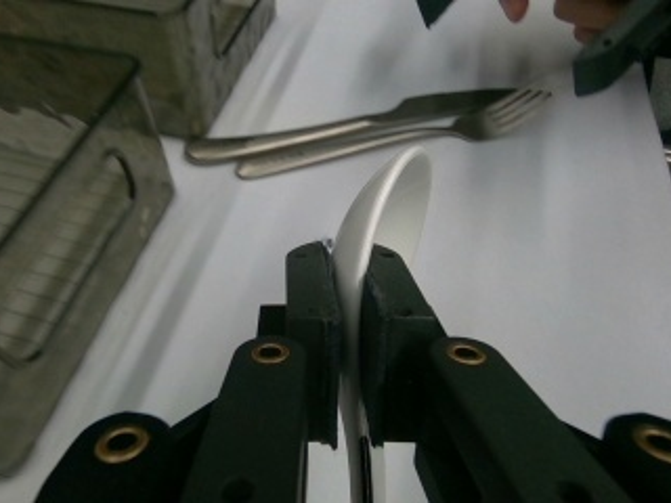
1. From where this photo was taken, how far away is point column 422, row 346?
Somewhere near 78mm.
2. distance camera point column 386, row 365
It's 79mm away.
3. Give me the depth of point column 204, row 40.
The depth is 228mm.
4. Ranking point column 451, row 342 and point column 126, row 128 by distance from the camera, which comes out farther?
Farther: point column 126, row 128
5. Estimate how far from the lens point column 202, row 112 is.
246mm, roughly.
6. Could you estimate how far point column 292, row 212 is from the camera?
Point column 292, row 212 sits about 235mm away.
